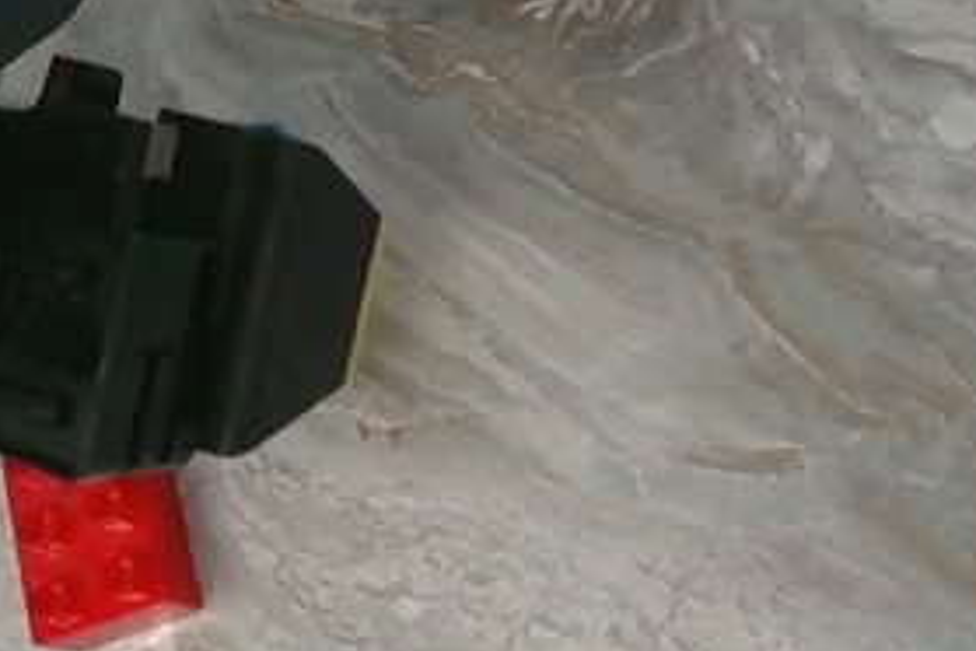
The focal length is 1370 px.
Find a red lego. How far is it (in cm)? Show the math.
Pixel: (106, 551)
Edges: (19, 559), (192, 530)
Size in pixels = √((192 - 19)² + (559 - 530)²) = 175 px
Real size ≈ 3.7 cm
Distance from the camera = focal length × real size / size in pixels = 1370 × 3.7 / 175 = 29.0 cm
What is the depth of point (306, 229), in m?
0.24
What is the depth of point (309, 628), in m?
0.30
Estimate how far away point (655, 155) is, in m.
0.32
